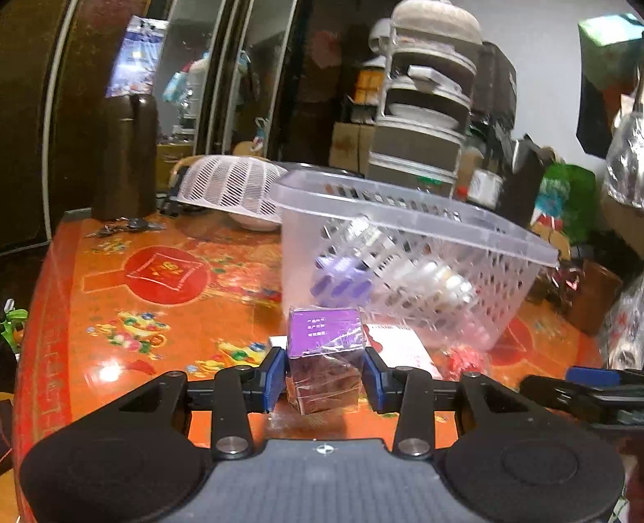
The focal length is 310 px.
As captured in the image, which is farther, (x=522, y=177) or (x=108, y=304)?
(x=522, y=177)

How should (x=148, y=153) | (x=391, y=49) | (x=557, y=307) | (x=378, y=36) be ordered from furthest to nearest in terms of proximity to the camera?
(x=378, y=36) → (x=391, y=49) → (x=148, y=153) → (x=557, y=307)

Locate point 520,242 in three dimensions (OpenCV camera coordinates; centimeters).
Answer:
(16.8, -1.9, 22.1)

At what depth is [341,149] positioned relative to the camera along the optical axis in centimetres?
139.8

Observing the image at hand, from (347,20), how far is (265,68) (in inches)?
42.56

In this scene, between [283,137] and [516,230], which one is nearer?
[516,230]

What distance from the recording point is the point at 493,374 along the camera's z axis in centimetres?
25.8

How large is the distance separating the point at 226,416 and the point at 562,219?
1211 millimetres

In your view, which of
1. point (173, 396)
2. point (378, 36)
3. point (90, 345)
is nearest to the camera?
point (173, 396)

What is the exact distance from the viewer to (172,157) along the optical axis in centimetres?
123.9

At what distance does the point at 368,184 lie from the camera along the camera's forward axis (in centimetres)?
38.8

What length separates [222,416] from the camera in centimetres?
6.9

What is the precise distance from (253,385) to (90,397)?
16.1 centimetres

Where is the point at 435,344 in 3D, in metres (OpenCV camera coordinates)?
(0.114, 0.082, 0.284)

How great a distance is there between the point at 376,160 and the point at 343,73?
98.1cm

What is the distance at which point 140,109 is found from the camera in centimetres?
45.5

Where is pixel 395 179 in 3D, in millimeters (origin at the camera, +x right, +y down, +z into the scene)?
(173, -197, 695)

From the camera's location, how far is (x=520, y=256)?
224 millimetres

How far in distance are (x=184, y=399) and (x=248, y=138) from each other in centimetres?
254.0

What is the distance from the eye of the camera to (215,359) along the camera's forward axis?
0.23 m

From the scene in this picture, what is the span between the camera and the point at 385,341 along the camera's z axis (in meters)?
0.24

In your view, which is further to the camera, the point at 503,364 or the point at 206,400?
the point at 503,364

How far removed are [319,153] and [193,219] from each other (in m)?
1.02
